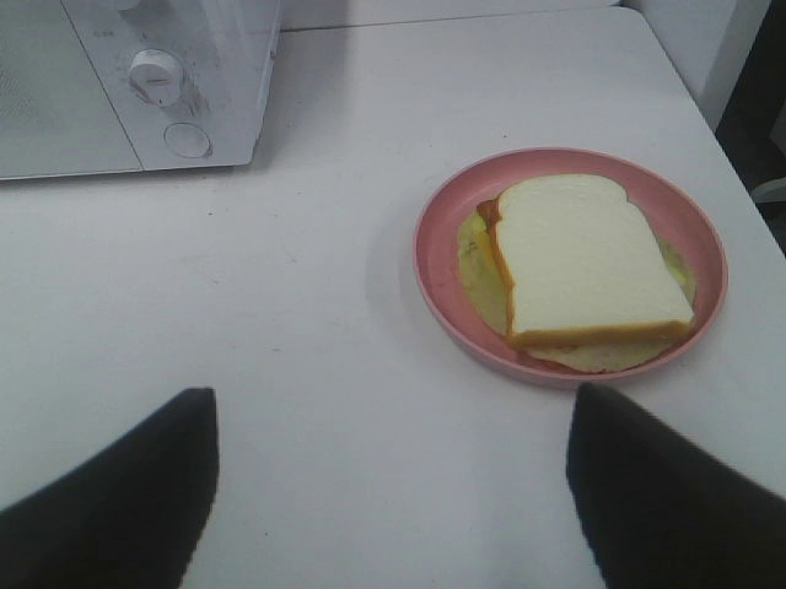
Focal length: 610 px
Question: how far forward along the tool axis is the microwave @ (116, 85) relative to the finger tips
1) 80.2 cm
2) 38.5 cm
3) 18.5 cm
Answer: 2)

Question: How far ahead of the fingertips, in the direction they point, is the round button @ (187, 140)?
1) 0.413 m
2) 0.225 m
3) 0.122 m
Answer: 1)

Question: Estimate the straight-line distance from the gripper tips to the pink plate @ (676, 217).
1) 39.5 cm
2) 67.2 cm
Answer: 1)

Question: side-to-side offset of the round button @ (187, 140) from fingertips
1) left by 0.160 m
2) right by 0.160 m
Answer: 1)

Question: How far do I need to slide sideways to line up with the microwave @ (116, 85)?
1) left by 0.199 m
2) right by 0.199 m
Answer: 1)

